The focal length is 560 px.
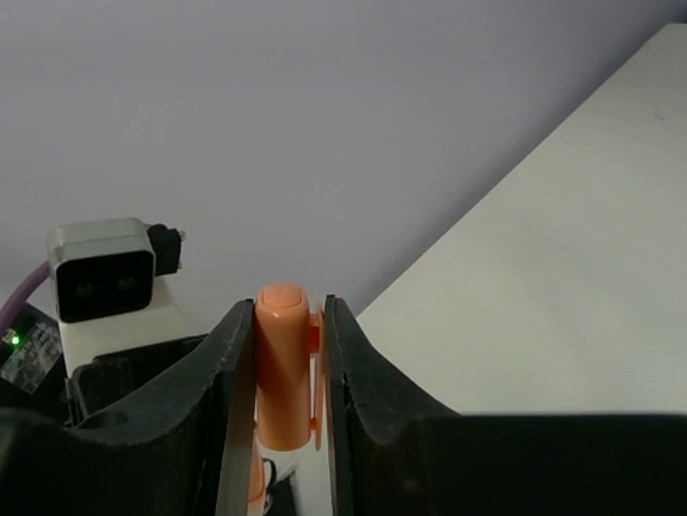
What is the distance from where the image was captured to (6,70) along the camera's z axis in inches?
22.12

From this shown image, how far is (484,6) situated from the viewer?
2.131ft

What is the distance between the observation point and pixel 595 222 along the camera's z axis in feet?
1.861

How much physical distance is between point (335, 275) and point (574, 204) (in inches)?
12.19

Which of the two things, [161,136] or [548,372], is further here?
[161,136]

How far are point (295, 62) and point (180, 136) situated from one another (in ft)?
0.523

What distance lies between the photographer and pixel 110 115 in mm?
607

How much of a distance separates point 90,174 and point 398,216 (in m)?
0.387

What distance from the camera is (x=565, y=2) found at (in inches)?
26.29

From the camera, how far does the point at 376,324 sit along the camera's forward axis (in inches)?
28.06

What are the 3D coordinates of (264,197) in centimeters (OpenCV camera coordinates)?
(-9.9, -7.6, 68.8)

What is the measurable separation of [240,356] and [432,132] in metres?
0.638

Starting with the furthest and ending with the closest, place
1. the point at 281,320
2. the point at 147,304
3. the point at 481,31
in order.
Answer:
the point at 481,31 > the point at 147,304 > the point at 281,320

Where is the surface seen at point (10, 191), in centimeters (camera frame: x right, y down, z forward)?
(-38.6, -7.7, 61.5)

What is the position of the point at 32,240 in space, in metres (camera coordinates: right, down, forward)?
(-0.375, -0.021, 0.646)

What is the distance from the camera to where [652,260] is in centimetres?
49.3

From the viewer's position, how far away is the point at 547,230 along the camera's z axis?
60.8 cm

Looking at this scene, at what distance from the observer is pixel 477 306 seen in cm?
60.8

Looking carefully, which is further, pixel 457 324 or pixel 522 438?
pixel 457 324

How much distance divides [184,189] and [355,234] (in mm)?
228

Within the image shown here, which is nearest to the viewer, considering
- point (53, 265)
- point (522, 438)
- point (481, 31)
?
point (522, 438)

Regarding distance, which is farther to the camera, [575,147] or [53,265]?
[575,147]

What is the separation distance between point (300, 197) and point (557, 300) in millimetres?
325
